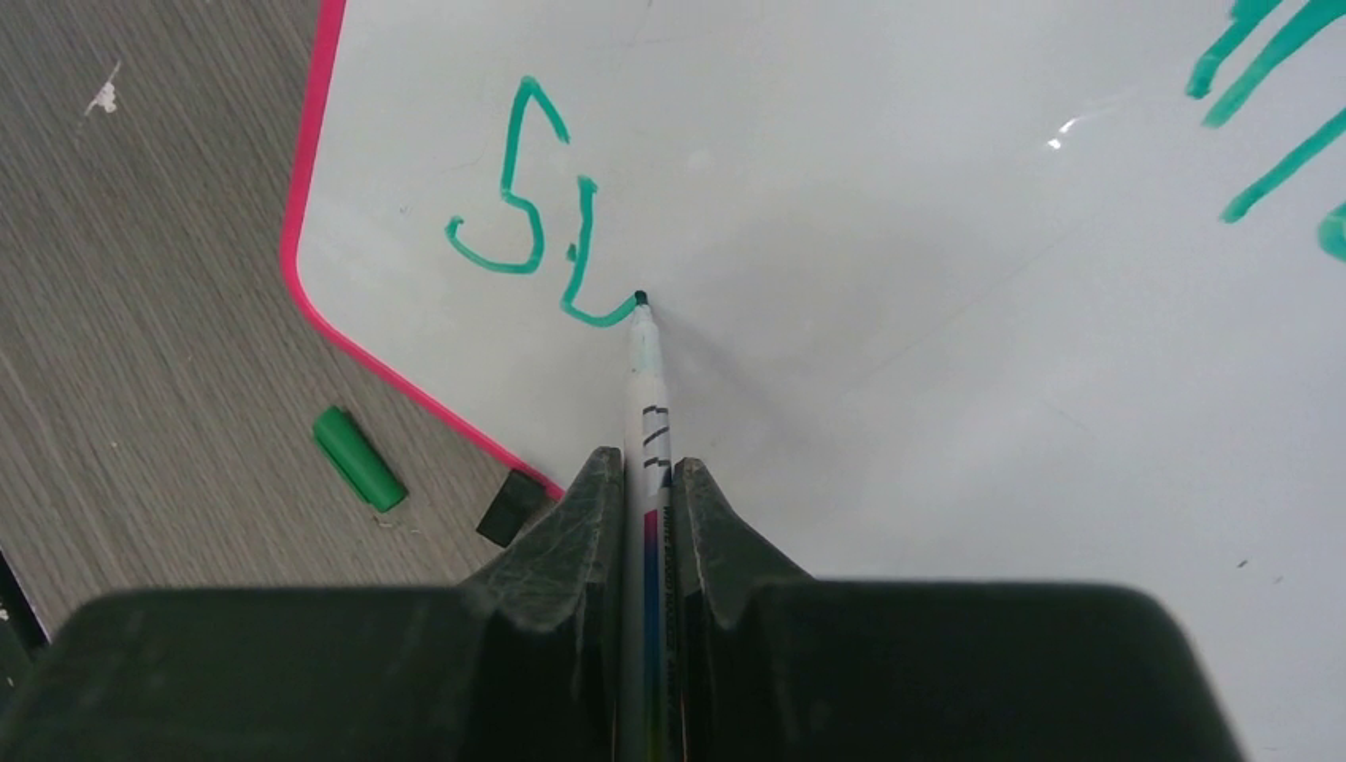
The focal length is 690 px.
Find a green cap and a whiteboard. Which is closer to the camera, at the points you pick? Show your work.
Green cap: at (338, 437), depth ≈ 24.8 cm
Whiteboard: at (1007, 361), depth ≈ 15.5 cm
Comparison: 15.5 < 24.8
Closer to the camera: whiteboard
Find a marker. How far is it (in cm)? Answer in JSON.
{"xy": [646, 710], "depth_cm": 9.6}
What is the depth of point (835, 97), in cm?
14.0
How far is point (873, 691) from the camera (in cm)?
3.1
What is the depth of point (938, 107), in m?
0.13
